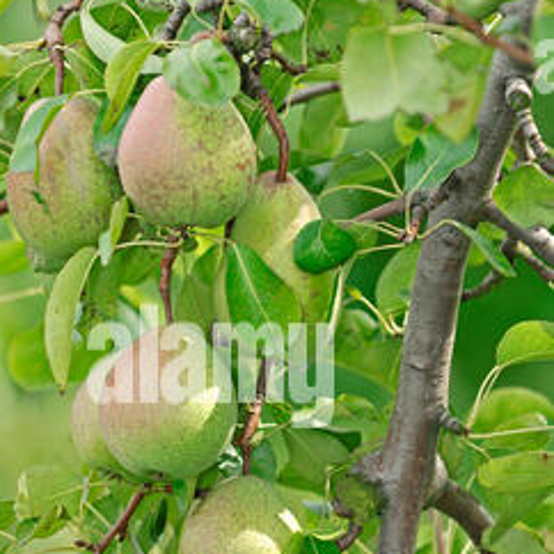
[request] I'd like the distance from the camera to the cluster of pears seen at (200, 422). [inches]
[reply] Maybe 39 inches.
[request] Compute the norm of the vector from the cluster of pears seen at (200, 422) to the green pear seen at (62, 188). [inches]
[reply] Looks like 5 inches.
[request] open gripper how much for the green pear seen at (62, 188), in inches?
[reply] I'd put it at 2 inches.
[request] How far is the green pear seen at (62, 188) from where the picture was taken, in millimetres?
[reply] 1000 millimetres, roughly.
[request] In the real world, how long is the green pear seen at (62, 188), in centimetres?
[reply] It's about 8 centimetres long.
